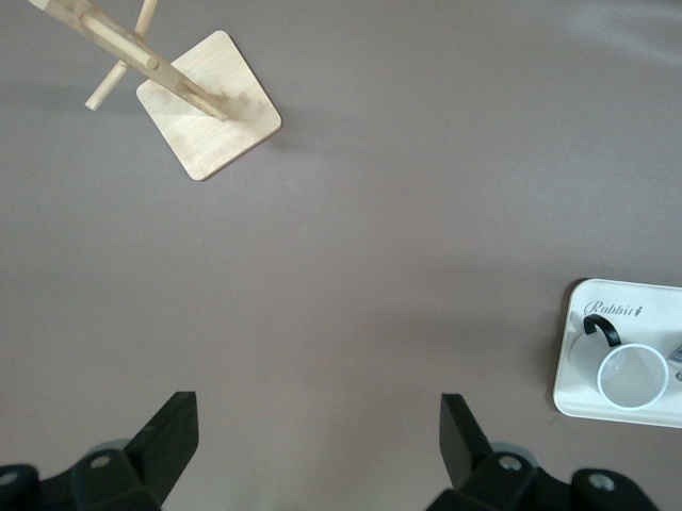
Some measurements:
> Estimate depth: the surface at (485, 467).
10.3 cm
> Let me check the distance from the surface at (370, 425) to the surface at (561, 131).
53.5 cm
> How much distance separates the camera from the surface at (392, 410)?
65.7 cm
> I'd like the distance from the camera to the surface at (577, 460).
66.0 cm
> From this vantage point, how far off is the surface at (561, 131)?
60.0 cm
